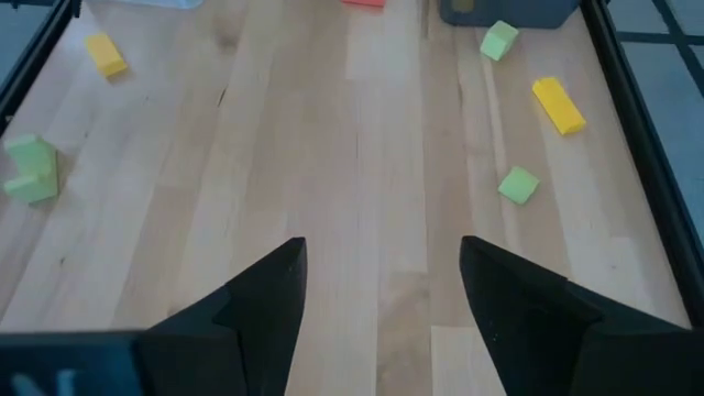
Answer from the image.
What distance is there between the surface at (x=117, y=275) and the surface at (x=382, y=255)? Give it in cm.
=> 25.3 cm.
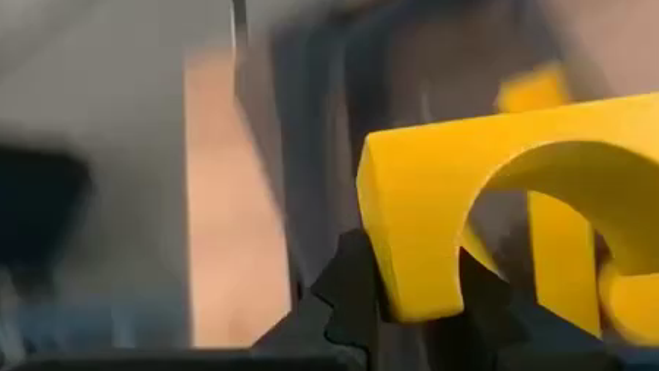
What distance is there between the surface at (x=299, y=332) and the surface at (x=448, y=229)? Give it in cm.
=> 2.8 cm.
